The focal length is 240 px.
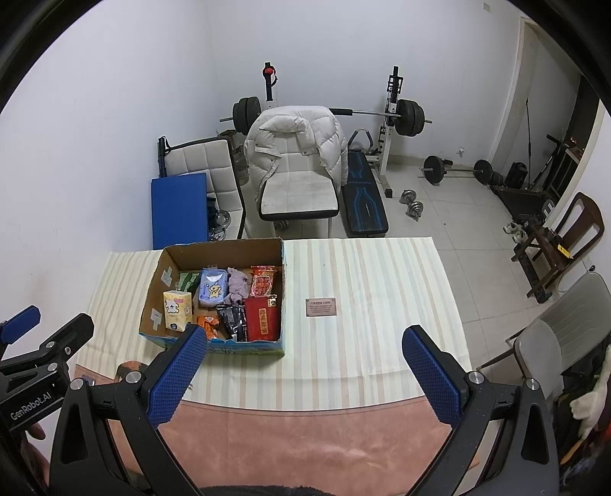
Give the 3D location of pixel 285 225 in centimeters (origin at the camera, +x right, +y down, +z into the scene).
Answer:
(-16.4, -21.6, 161.5)

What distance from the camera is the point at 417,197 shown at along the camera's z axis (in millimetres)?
1825

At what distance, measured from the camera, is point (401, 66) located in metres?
1.33

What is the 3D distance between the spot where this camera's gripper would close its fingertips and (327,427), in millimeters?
405

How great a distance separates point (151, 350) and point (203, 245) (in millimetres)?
326

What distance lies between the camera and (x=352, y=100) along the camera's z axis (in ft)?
5.40

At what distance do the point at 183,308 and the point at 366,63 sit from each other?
79.14 inches

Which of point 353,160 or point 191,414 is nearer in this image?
point 191,414

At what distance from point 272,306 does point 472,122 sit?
2481 millimetres

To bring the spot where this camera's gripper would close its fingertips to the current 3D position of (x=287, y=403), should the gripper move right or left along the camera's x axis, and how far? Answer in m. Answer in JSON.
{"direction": "left", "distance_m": 0.048}

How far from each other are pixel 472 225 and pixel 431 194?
18.20 inches

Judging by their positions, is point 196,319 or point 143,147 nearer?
point 196,319

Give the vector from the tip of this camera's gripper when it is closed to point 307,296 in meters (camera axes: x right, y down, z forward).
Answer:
(-0.005, 0.063, 0.459)

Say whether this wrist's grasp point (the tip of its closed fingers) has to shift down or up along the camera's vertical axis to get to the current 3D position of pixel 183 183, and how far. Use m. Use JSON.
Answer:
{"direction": "up", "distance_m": 0.398}

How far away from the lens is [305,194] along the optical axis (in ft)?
4.22

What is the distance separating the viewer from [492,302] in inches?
46.14

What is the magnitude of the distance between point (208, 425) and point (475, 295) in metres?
1.53

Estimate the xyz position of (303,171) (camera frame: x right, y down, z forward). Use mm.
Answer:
(-39, -540, 1416)

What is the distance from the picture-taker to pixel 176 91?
37.74 inches

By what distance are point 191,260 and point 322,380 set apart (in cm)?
46.3

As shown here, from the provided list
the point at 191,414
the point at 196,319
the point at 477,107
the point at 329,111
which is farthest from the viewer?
the point at 477,107

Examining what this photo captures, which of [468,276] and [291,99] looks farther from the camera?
[291,99]

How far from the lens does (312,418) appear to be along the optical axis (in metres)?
0.40

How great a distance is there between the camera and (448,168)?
2047 mm

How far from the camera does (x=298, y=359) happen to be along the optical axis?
0.49m

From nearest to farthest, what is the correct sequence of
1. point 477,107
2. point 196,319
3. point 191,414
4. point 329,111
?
point 191,414
point 196,319
point 329,111
point 477,107

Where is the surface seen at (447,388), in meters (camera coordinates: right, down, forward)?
(0.048, 0.046, 0.062)
